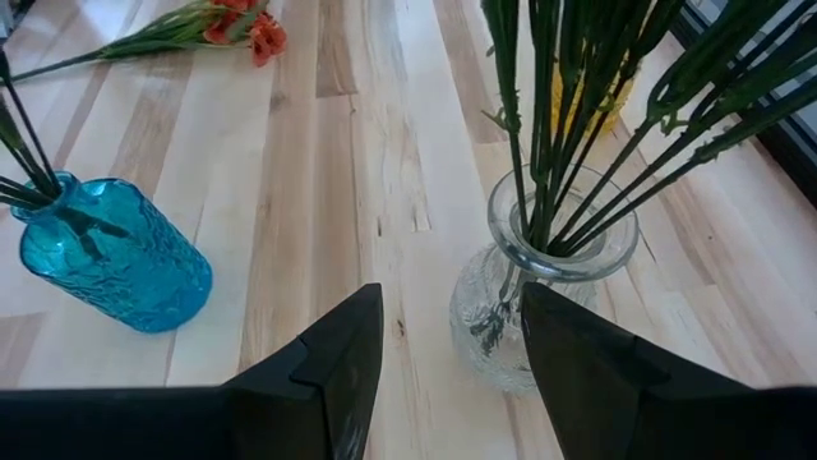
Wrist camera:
Question: Lateral offset, tool tip to the vase at pixel (104, 247)? Answer in millimeters.
Answer: About 167mm to the left, I think.

Question: If the end effector travels 40mm straight along where it's pointed, does it stop short of the vase at pixel (104, 247)? Reply YES or NO.
Answer: YES

